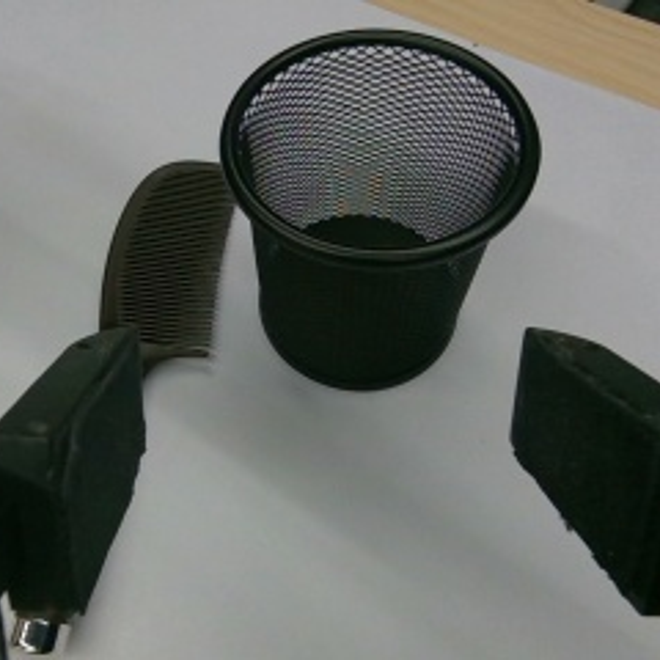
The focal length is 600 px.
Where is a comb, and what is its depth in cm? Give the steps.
Pixel: (163, 270)
Opposite edges: (109, 257), (218, 273)
Span in the image = √((218 - 109)² + (273 - 257)²) = 110 px
Physical span ≈ 4.9 cm
Depth = focal length × physical span / span in the image = 600 × 4.9 / 110 = 26.7 cm
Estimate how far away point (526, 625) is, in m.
0.196
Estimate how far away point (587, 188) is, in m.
0.277
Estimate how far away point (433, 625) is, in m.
0.198
